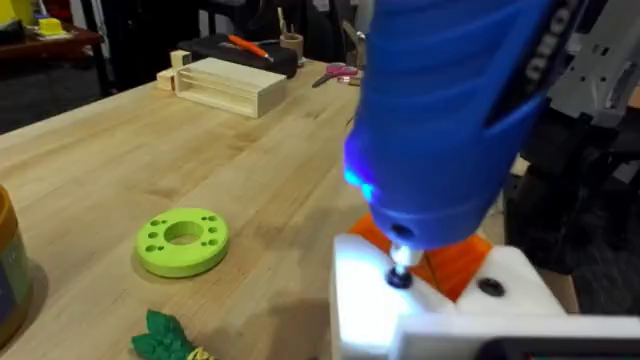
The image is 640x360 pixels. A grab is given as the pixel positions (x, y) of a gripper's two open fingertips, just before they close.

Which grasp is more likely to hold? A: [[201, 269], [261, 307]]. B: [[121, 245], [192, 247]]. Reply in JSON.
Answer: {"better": "B", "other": "finger_hits_object"}

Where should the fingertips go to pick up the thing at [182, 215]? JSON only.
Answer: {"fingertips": [[179, 243], [237, 270]]}

